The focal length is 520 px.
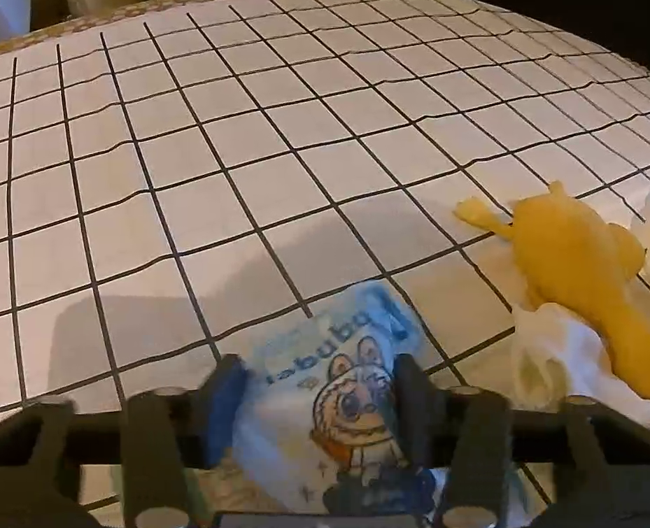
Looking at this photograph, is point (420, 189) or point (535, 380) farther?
point (420, 189)

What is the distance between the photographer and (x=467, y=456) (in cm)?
7.4

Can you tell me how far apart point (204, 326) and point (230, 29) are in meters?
0.27

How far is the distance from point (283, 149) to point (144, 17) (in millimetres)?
234

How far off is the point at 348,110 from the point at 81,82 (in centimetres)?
18.5

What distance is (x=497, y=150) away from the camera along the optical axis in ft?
0.91

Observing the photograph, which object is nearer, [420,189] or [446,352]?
[446,352]

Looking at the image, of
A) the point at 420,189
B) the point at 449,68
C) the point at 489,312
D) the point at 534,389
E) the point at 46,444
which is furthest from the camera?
the point at 449,68

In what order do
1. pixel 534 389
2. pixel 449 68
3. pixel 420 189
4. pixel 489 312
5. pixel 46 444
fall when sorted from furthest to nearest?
pixel 449 68, pixel 420 189, pixel 489 312, pixel 534 389, pixel 46 444

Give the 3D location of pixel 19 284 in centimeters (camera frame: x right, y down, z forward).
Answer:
(-13.3, 1.0, 20.1)

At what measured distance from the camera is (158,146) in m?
0.27

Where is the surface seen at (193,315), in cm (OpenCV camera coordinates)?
(-5.1, 2.0, 19.8)

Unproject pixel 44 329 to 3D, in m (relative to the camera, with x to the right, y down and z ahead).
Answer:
(-0.112, 0.028, 0.188)

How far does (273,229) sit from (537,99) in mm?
215

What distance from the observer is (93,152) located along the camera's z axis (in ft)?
0.86

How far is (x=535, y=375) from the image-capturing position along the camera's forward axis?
0.16 m

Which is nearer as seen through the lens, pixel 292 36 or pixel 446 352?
pixel 446 352

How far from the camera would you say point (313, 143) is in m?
0.27

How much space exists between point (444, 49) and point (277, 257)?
243 millimetres

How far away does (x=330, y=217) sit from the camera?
236mm

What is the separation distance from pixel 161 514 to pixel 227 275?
155 mm

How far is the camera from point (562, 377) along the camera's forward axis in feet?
0.48

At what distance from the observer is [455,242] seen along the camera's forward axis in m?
0.23
